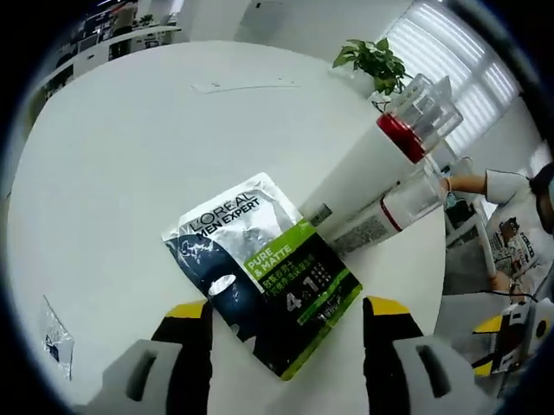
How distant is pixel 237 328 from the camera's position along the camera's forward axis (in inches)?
4.56

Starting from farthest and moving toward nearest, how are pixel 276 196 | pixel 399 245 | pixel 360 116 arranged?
pixel 360 116 → pixel 399 245 → pixel 276 196

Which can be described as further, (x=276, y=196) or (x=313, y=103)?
(x=313, y=103)

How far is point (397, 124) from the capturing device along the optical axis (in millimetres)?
80

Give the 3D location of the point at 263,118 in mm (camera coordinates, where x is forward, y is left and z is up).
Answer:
(253, 34, 158)

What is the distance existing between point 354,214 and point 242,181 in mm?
114

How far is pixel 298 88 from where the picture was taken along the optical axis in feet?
1.26

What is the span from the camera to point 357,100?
0.59 m

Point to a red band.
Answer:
(402,137)

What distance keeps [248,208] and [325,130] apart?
0.23m

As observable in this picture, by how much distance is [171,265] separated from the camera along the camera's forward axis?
119 mm

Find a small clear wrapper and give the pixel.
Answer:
(56,333)

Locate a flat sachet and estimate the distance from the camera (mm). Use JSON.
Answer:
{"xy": [264, 268], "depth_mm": 146}

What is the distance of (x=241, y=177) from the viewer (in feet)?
0.60

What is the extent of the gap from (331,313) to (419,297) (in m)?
0.19

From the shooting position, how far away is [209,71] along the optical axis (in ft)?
0.94

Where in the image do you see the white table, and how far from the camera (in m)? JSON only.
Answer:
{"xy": [138, 156], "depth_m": 0.144}

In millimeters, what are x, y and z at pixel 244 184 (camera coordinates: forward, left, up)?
(181, 42, 35)

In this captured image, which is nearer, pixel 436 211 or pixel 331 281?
pixel 331 281

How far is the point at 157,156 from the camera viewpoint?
0.15 metres

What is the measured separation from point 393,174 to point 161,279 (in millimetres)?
178

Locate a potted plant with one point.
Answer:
[374, 60]
